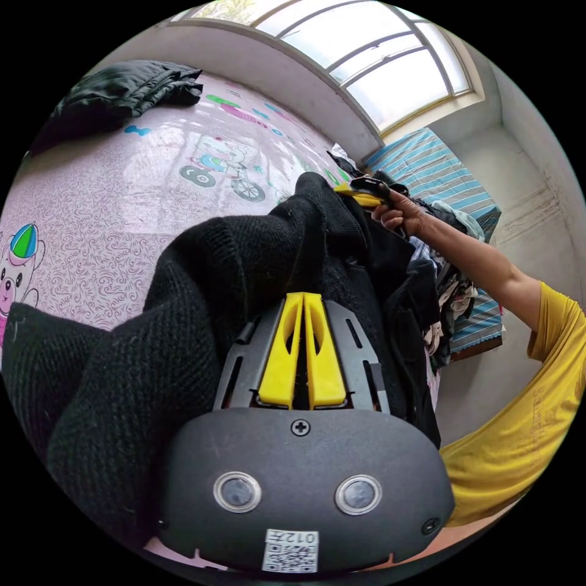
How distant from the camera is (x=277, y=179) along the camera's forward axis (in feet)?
0.96

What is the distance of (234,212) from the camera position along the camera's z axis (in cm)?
19.3

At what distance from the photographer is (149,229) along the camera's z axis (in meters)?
0.12

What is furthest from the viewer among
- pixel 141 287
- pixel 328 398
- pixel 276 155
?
pixel 276 155

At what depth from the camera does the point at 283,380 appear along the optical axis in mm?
67

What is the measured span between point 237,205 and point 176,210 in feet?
0.27

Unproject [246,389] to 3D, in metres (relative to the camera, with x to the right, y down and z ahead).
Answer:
(-0.019, 0.037, 0.062)

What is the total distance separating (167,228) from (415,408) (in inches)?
17.38

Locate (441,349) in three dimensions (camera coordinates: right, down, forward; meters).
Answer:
(0.869, 0.307, 0.763)

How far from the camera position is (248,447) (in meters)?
0.04

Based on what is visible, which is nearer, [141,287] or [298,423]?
[298,423]

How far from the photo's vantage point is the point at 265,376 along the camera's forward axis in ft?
0.22

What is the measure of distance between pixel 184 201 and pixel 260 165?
0.679 ft

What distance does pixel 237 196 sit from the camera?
0.20 meters

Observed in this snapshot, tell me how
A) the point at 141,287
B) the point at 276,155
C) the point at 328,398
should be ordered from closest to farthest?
the point at 328,398
the point at 141,287
the point at 276,155

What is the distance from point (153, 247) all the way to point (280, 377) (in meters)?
0.15

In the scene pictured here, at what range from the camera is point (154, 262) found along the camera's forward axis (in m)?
0.12

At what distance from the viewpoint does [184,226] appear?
0.471 ft

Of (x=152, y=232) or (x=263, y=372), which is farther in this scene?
(x=152, y=232)

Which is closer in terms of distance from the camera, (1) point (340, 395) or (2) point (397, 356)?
(1) point (340, 395)

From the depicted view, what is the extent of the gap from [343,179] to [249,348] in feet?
3.09

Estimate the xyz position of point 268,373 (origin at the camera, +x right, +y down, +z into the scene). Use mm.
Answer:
(-11, 33, 69)
